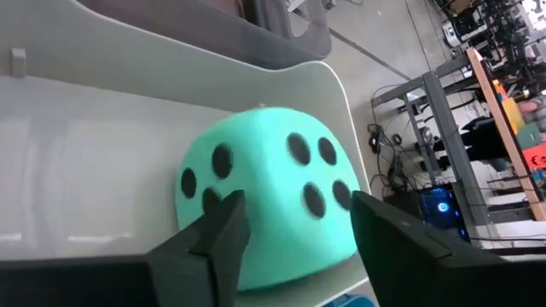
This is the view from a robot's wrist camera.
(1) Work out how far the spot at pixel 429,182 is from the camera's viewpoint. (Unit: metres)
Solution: 2.49
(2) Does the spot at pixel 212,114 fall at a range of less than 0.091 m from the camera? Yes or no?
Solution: no
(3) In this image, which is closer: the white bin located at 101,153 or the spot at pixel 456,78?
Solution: white bin located at 101,153
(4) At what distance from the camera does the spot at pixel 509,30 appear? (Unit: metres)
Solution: 3.94
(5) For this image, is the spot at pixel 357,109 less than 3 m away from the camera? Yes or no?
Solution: yes
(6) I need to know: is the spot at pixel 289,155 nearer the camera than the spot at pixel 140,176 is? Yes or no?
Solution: yes
